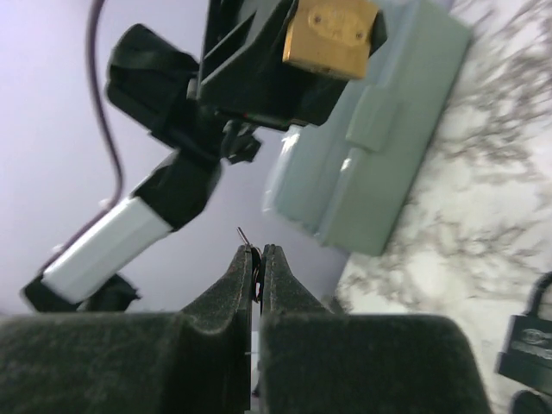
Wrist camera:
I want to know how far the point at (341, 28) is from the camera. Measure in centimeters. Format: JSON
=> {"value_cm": 13.5}
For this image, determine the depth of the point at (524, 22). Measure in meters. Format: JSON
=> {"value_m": 0.422}
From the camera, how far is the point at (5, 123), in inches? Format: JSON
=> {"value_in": 26.8}
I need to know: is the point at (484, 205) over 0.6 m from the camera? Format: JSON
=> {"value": false}
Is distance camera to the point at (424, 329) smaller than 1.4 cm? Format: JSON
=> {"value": false}
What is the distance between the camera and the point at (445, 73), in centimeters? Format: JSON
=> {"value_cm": 52.6}
